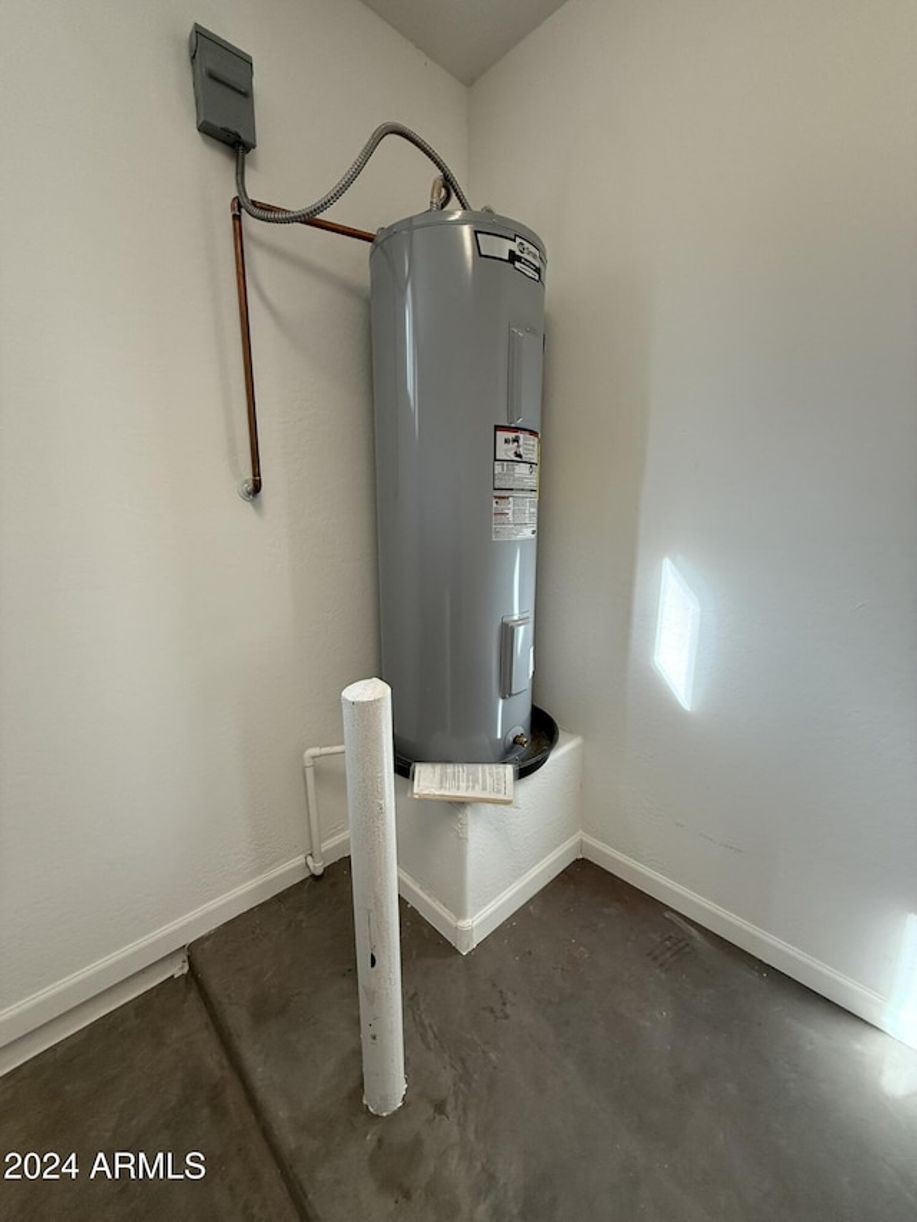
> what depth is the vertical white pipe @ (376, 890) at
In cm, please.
Close to 111.6 centimeters.
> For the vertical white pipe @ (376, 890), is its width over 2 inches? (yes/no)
Yes
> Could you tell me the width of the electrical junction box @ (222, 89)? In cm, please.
I'd put it at 13.0 centimeters.
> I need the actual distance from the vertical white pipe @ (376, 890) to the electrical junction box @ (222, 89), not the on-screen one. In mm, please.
The distance is about 1748 millimeters.
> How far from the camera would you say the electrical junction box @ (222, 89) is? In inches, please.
Close to 52.1 inches.
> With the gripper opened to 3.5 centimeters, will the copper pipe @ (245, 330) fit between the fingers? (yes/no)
Yes
